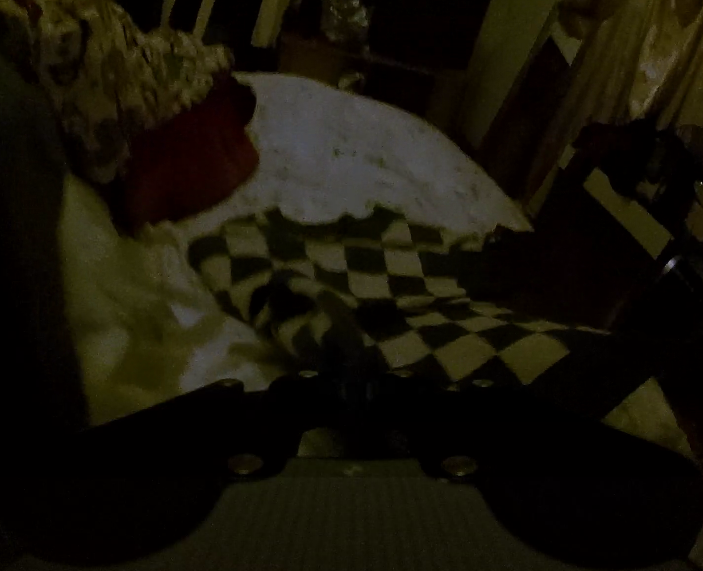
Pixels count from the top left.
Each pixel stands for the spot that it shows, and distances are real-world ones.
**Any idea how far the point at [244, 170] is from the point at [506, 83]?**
2150 mm.

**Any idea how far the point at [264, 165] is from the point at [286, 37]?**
1437 mm.

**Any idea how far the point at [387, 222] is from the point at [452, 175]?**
325 mm.

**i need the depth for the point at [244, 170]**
631 mm.

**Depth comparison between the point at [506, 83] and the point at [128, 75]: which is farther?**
The point at [506, 83].

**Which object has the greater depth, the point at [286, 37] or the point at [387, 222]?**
The point at [286, 37].

